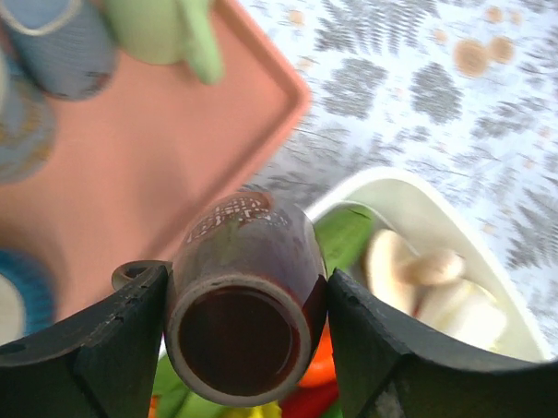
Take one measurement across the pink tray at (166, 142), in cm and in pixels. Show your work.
Physical span ≈ 24.8 cm
Edge pixels: (34, 254), (260, 30)
Apparent span = √((260 - 34)² + (254 - 30)²) = 318 px
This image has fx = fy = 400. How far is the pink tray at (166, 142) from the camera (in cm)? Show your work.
Distance from the camera = focal length × physical span / apparent span = 400 × 24.8 / 318 = 31.2 cm
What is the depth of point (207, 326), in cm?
11.2
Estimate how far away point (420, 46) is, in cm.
39.4
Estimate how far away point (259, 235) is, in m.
0.13
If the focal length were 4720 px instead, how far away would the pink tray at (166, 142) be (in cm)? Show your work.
Distance from the camera = focal length × physical span / apparent span = 4720 × 24.8 / 318 = 368.1 cm
